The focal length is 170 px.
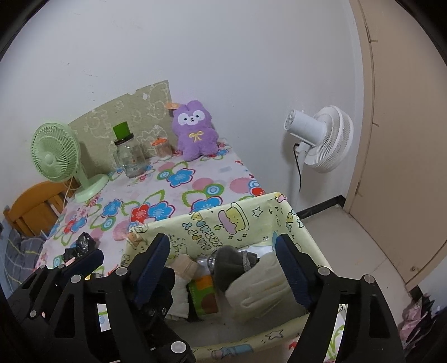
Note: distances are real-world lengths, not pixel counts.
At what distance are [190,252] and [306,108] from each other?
2.600ft

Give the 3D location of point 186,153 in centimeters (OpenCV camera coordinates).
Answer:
(-11.5, -12.1, 52.9)

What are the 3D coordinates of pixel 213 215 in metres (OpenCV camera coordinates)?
(-0.010, 0.027, 0.196)

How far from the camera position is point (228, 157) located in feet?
1.68

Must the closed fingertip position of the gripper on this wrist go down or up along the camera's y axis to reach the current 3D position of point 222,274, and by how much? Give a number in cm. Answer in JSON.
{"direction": "down", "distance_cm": 5.8}

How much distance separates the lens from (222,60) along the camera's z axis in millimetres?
500

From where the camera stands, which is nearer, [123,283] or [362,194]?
[123,283]

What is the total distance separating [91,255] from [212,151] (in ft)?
1.54

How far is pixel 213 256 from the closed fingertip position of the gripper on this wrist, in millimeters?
101

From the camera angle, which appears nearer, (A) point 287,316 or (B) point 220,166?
(A) point 287,316

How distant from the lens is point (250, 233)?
219 millimetres

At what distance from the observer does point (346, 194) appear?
3.530 ft

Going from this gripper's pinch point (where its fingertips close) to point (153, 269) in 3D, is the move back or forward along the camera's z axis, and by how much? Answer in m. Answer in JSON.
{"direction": "back", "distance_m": 0.048}

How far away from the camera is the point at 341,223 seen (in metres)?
1.03

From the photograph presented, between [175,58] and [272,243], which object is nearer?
[272,243]

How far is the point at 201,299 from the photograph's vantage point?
0.553ft

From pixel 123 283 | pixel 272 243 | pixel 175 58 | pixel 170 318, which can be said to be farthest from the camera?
pixel 175 58

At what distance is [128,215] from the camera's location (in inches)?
14.60

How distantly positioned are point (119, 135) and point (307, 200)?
3.583 feet

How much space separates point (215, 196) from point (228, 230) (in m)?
0.17

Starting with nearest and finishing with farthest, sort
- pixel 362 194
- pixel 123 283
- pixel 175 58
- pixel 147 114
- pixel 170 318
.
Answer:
pixel 123 283 < pixel 170 318 < pixel 175 58 < pixel 147 114 < pixel 362 194

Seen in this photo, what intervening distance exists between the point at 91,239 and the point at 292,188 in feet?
3.12

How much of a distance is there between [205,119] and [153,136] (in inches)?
8.93

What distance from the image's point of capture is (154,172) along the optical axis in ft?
1.73

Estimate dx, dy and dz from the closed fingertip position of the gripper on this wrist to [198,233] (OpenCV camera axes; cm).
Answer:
(-3.0, 1.4, 7.4)

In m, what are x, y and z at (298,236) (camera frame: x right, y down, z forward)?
(0.075, 0.044, 0.155)

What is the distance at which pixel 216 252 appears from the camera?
199 mm
